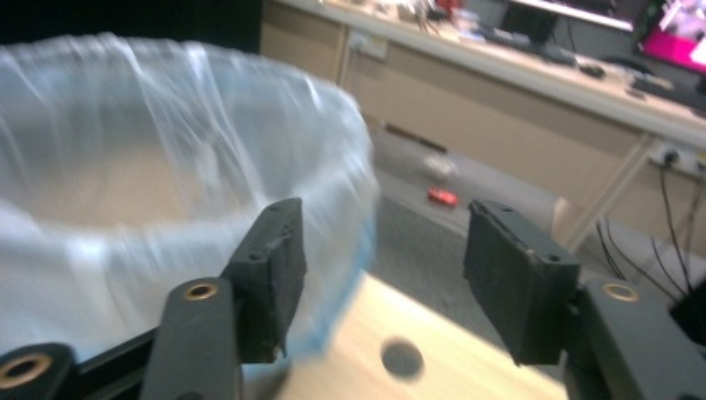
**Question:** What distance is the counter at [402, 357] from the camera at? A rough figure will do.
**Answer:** I'd estimate 16 inches.

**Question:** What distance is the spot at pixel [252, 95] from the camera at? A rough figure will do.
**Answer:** I'd estimate 12 inches.

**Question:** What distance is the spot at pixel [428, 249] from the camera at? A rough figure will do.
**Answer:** I'd estimate 57 inches.

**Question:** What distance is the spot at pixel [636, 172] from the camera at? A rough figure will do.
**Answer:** I'd estimate 47 inches.

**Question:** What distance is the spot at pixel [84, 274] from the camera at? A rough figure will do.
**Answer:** I'd estimate 5 inches.

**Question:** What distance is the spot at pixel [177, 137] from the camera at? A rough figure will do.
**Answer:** I'd estimate 13 inches.

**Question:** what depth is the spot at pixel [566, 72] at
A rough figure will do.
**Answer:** Estimated at 49 inches.

